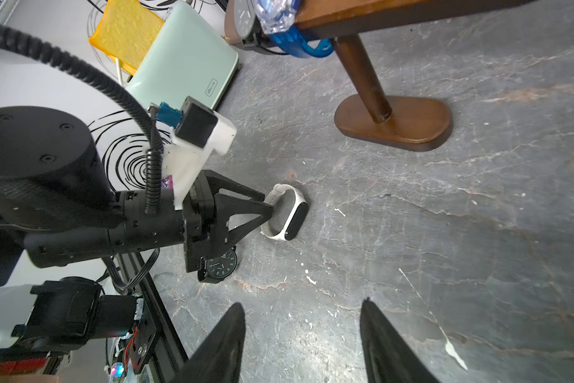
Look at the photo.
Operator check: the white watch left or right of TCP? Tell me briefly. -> Left, no doubt.
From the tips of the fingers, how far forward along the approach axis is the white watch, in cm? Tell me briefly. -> 14.7 cm ahead.
